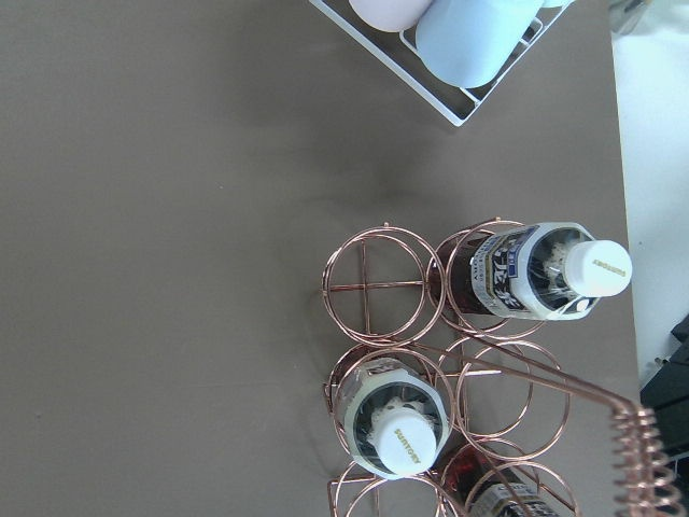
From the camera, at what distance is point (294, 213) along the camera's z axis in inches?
18.00

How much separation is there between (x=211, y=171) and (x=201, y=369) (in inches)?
6.99

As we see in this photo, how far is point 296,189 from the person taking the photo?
0.458 meters

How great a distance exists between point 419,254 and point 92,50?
0.346m

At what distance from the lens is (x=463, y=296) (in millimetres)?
397

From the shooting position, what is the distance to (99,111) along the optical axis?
17.43 inches

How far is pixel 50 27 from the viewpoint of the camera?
17.32 inches

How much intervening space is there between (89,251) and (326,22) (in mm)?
298

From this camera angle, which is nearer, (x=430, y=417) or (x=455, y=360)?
(x=430, y=417)

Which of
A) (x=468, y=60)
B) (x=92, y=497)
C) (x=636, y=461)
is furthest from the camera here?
(x=92, y=497)

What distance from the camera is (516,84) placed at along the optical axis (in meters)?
0.479

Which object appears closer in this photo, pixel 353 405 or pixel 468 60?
pixel 353 405

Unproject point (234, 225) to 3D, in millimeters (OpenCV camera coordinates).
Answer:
(-100, -32, 452)

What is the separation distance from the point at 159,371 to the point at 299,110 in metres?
0.266

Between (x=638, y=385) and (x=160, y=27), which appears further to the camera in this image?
(x=638, y=385)

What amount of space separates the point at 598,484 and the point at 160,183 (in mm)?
496

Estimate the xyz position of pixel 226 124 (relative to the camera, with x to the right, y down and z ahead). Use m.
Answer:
(-0.107, -0.124, 0.453)

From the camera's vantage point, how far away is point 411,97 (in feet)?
1.541

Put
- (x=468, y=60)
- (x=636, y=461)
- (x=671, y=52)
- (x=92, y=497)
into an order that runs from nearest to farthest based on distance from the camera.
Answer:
(x=636, y=461) < (x=468, y=60) < (x=92, y=497) < (x=671, y=52)

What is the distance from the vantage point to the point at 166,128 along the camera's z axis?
448mm

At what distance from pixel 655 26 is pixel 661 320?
0.353 m

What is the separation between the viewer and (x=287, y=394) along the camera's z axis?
45.3cm

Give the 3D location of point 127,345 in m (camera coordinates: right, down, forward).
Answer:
(-0.191, 0.074, 0.441)
